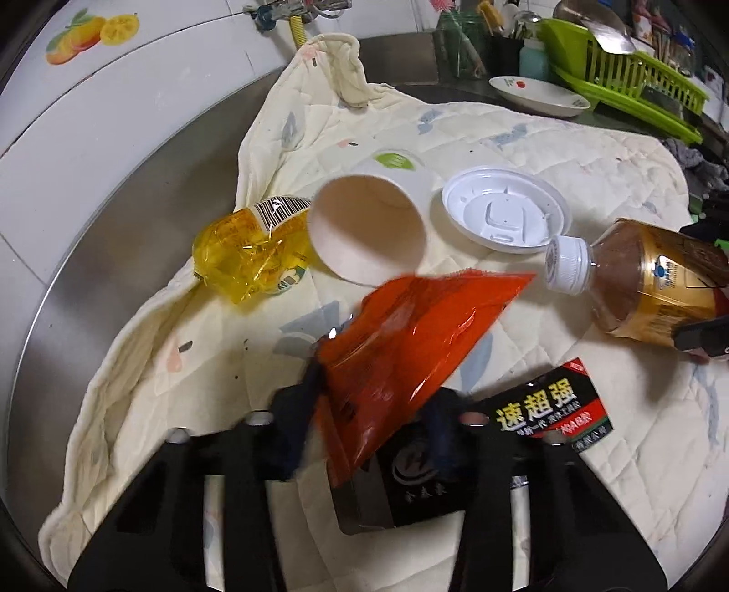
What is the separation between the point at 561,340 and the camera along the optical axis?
0.128m

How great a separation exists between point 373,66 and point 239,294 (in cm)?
56.3

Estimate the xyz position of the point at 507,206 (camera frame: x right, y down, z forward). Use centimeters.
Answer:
(10.7, -6.6, 18.8)

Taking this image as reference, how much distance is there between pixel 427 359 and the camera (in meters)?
0.090

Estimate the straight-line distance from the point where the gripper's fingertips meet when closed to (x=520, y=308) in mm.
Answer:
94

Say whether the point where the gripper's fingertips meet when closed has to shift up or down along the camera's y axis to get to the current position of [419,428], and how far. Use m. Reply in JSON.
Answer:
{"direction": "down", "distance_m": 0.021}

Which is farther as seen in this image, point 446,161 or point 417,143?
point 417,143

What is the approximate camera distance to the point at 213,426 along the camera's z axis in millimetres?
140

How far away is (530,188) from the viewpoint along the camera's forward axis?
0.188 meters

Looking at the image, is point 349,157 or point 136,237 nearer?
point 136,237

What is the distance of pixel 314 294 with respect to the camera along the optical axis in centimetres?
18.1

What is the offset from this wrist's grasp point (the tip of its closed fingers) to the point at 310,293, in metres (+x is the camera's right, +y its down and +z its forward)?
(-0.036, -0.035, 0.052)

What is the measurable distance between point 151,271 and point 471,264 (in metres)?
0.244

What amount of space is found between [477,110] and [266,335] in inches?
14.75

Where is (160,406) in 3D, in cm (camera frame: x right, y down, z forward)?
(-14.9, 8.2, 15.1)

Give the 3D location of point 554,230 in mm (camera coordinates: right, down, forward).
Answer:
(132, -45, 163)

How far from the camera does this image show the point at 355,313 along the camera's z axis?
16.7 cm

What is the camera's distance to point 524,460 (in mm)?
61

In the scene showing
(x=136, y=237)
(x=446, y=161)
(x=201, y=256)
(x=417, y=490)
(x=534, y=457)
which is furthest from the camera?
(x=446, y=161)

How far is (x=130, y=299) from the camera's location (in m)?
0.164

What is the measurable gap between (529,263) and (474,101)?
0.363 metres

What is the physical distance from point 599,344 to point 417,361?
0.122 m

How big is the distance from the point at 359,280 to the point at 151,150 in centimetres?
21.9

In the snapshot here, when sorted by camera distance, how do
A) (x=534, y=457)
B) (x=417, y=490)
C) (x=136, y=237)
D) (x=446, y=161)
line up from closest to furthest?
(x=534, y=457) → (x=417, y=490) → (x=136, y=237) → (x=446, y=161)

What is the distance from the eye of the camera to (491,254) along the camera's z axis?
17.0cm

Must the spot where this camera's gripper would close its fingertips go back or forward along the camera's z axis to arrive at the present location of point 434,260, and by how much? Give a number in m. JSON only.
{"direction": "forward", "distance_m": 0.047}
